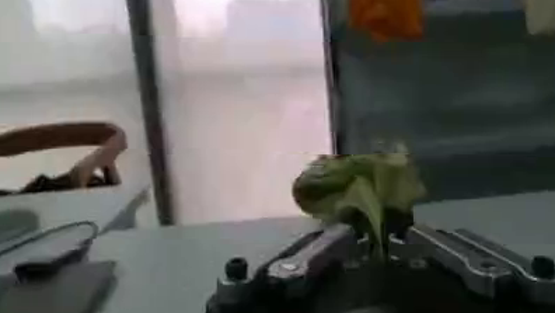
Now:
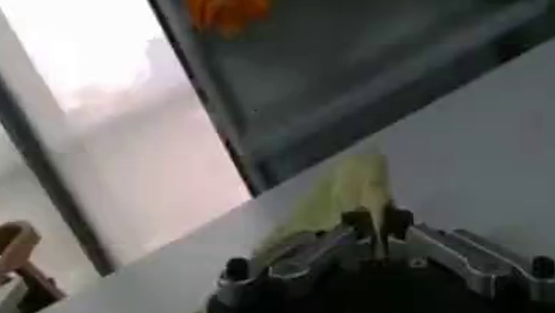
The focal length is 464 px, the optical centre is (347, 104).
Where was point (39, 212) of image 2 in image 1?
[131, 124]
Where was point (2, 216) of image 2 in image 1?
[100, 115]
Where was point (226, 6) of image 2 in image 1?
[383, 18]
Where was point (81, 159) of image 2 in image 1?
[183, 94]
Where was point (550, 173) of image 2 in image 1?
out of view
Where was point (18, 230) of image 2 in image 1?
[111, 134]
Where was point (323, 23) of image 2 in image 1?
[446, 61]
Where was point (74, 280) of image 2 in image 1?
hidden
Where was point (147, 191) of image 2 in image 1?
[225, 145]
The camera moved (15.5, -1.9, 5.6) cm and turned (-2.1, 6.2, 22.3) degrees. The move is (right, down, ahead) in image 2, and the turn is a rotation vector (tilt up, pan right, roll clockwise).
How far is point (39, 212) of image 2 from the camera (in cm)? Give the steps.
Same point in image 1: (131, 124)
Lens distortion: small
Corrected for the turn = (131, 124) rotated by (2.1, -6.2, -22.3) degrees = (91, 203)
Disparity in x = 91 − 39 = 52 px
Pixels from centre = 91 − 347 = -256 px
Depth = (focal length × move right − pixels from centre × move ahead) / disparity = (464 × 15.5 − (-256) × 5.6) / 52 = (7192 − (-1433.6)) / 52 = 8625.6 / 52 = 165.9 cm
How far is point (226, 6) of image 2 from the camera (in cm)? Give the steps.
Same point in image 1: (383, 18)
Lens distortion: small
Corrected for the turn = (383, 18) rotated by (2.1, -6.2, -22.3) degrees = (295, 3)
Disparity in x = 295 − 226 = 69 px
Pixels from centre = 295 − 347 = -52 px
Depth = (focal length × move right − pixels from centre × move ahead) / disparity = (464 × 15.5 − (-52) × 5.6) / 69 = (7192 − (-291.2)) / 69 = 7483.2 / 69 = 108.5 cm
